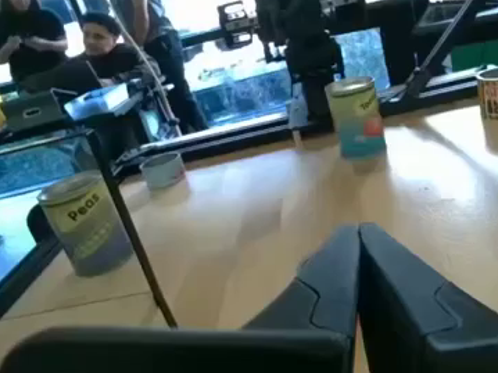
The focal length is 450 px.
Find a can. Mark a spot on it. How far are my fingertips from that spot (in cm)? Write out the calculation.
Where the fingertips would meet: pixel (353, 242), depth ≈ 11.0 cm
Can: pixel (75, 200), depth ≈ 45.7 cm
Ahead = object depth - fingertip depth = 45.7 - 11.0 = 34.7 cm
Right of the fingertips ≈ -25.1 cm
Down from the fingertips ≈ 1.8 cm
Total distance = √(ahead² + right² + down²) = √(34.7² + (-25.1)² + 1.8²) = 42.9 cm
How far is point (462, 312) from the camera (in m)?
0.06
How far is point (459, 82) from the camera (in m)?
0.76
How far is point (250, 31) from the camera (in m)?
0.59
